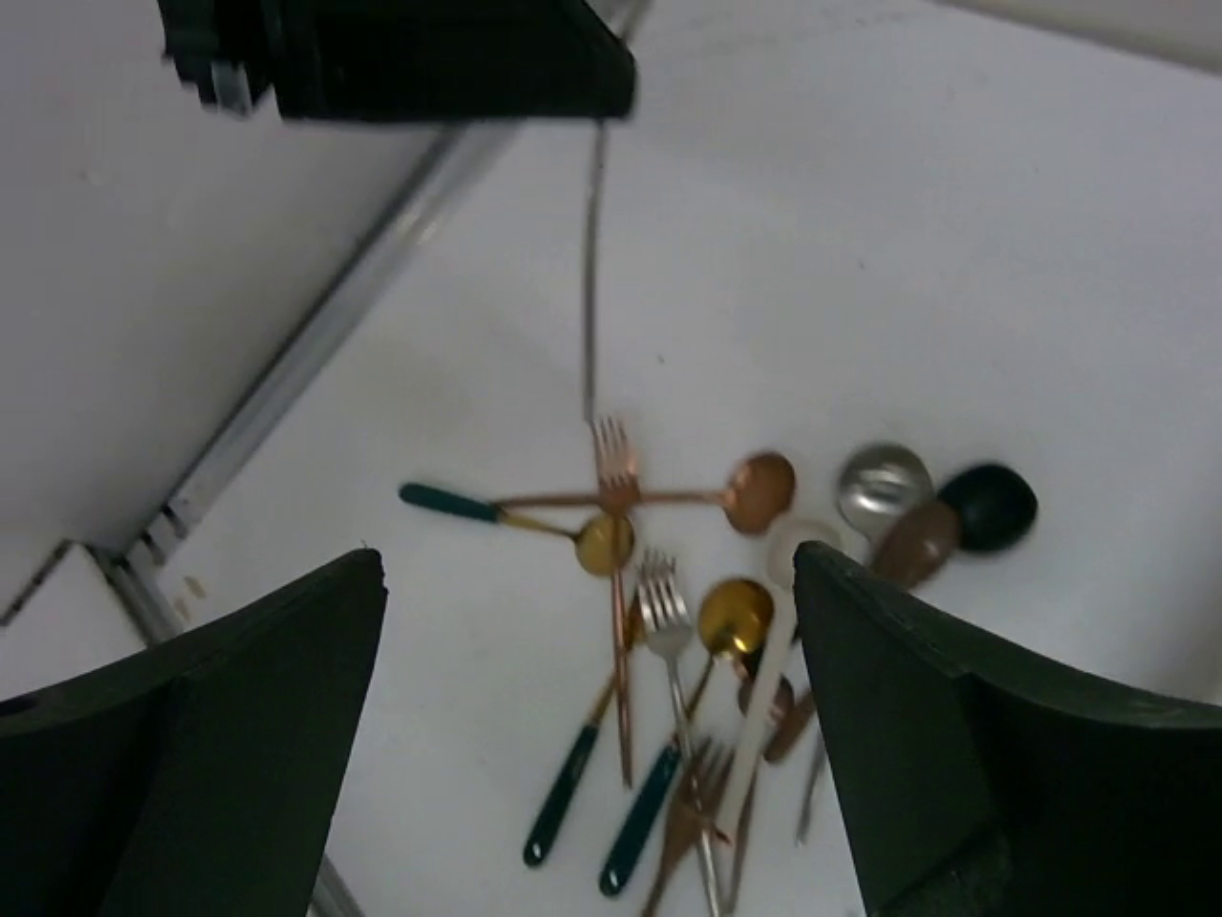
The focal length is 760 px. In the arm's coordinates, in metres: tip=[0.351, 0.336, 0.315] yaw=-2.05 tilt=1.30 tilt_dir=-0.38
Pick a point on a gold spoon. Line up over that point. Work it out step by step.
Gold spoon: pixel (760, 486)
Going straight down, the gripper lands at: (796, 702)
Gap right in the image ~ -0.007 m
Gap up in the image ~ 0.117 m
Image right, in the arm's axes = (cos(yaw), sin(yaw)) = (cos(-2.05), sin(-2.05)) = (-0.461, -0.887)
Image up, in the arm's axes = (-sin(yaw), cos(yaw)) = (0.887, -0.461)
Move = gap right * image right + gap up * image up = -0.007 * (-0.461, -0.887) + 0.117 * (0.887, -0.461) = (0.107, -0.048) m
Target = tip + move = (0.351, 0.336) + (0.107, -0.048) = (0.458, 0.288) m
Distance to move = sqrt(0.107**2 + (-0.048)**2) = 0.117 m
Already lined up (within 0.02 m)? 0.117 >= 0.02, so no
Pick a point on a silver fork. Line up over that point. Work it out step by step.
Silver fork: pixel (663, 610)
Going straight down, the gripper lands at: (796, 702)
Gap right in the image ~ -0.072 m
Gap up in the image ~ 0.055 m
Image right, in the arm's axes = (cos(yaw), sin(yaw)) = (cos(-2.05), sin(-2.05)) = (-0.461, -0.887)
Image up, in the arm's axes = (-sin(yaw), cos(yaw)) = (0.887, -0.461)
Move = gap right * image right + gap up * image up = -0.072 * (-0.461, -0.887) + 0.055 * (0.887, -0.461) = (0.082, 0.039) m
Target = tip + move = (0.351, 0.336) + (0.082, 0.039) = (0.433, 0.375) m
Distance to move = sqrt(0.082**2 + 0.039**2) = 0.091 m
Already lined up (within 0.02 m)? 0.091 >= 0.02, so no
